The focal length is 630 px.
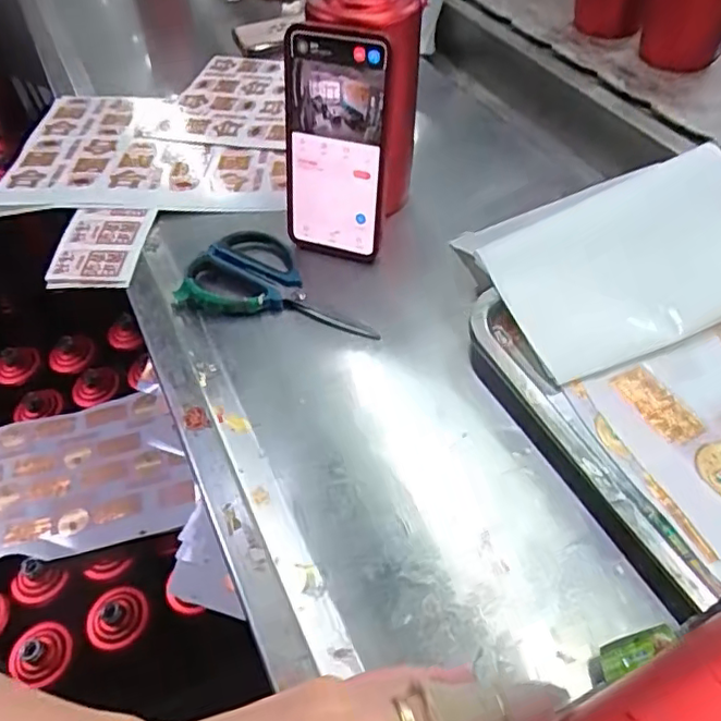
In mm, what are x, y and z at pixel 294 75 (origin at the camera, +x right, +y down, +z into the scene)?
(-48, -208, 460)

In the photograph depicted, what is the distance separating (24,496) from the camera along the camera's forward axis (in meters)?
0.846

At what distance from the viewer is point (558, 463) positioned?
0.389m

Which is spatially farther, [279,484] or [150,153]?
[150,153]

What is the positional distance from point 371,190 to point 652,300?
0.731 feet

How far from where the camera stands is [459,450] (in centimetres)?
40.4

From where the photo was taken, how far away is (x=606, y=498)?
359 millimetres

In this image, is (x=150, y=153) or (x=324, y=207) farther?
(x=150, y=153)

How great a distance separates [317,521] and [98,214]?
1.191 ft

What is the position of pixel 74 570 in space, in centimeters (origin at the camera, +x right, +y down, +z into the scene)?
(-36.4, 26.7, 80.1)

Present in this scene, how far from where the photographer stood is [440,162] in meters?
0.655

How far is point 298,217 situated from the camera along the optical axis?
0.518 meters

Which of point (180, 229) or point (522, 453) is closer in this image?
point (522, 453)

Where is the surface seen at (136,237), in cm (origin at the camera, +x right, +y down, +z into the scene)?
(-19.3, -10.6, 54.4)

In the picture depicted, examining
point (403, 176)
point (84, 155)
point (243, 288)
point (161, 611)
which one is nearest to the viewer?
point (243, 288)

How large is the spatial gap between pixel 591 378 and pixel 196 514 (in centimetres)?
43.2

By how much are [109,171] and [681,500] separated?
558 mm

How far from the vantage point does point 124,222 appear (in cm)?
55.9

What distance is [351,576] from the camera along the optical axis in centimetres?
35.2

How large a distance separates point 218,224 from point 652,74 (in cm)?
49.1

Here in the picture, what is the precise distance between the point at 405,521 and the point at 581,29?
0.665 m

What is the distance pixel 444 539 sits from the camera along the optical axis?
362mm

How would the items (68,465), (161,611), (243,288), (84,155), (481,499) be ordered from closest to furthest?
(481,499) → (243,288) → (84,155) → (161,611) → (68,465)
